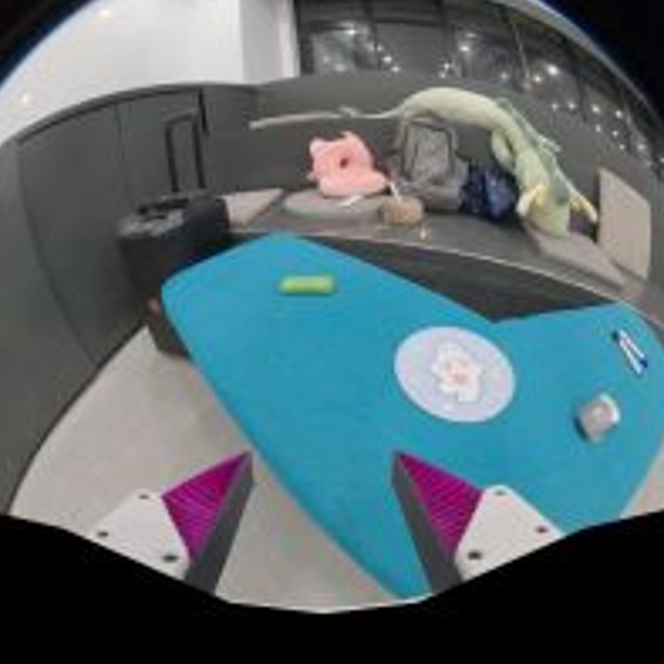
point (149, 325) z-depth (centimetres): 97.3
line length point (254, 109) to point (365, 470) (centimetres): 213.8
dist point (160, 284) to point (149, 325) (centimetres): 27.0
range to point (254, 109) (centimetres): 151.5
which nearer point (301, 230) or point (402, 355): point (402, 355)
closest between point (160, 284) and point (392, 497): point (392, 497)
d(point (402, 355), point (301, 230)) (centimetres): 64.4
